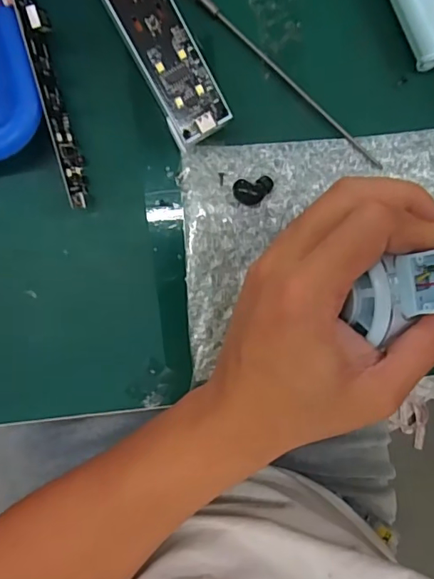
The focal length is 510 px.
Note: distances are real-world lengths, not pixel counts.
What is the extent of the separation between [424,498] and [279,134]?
1.091 metres

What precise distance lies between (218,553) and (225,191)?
0.208m

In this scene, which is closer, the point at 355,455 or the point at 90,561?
the point at 90,561

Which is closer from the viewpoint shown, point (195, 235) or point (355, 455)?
point (195, 235)

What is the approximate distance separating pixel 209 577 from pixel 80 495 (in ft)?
0.310

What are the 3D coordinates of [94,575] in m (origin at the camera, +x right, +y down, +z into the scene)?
(-0.062, 0.144, 0.249)

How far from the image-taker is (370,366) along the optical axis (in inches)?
8.34

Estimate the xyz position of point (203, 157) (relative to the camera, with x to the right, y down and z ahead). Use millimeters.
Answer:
(-7, -68, 270)

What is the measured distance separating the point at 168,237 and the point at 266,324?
3.47 inches

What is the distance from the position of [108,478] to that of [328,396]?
118 mm

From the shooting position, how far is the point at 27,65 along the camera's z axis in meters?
0.235

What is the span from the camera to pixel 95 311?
0.904 feet

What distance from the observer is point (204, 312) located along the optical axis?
10.85 inches

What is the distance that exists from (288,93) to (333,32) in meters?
0.037

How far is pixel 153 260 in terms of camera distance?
0.273 metres

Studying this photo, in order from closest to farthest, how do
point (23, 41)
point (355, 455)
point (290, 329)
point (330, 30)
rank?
point (290, 329), point (23, 41), point (330, 30), point (355, 455)

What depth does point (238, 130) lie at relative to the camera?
269 mm

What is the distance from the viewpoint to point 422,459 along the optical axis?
1.097m

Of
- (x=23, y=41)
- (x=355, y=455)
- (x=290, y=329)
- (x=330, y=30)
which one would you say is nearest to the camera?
(x=290, y=329)

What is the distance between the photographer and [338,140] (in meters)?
0.271

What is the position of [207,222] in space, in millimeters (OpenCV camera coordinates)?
(-5, -35, 273)

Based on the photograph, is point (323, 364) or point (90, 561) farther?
point (90, 561)

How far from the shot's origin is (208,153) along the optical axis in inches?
10.65
